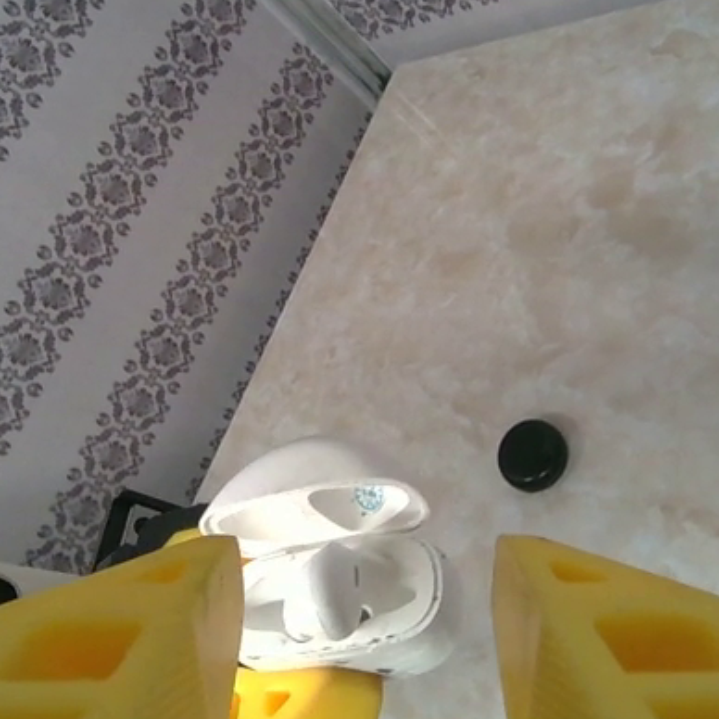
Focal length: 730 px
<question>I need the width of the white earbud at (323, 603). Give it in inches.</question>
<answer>0.5 in</answer>
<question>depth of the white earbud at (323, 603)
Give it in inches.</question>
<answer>5.0 in</answer>
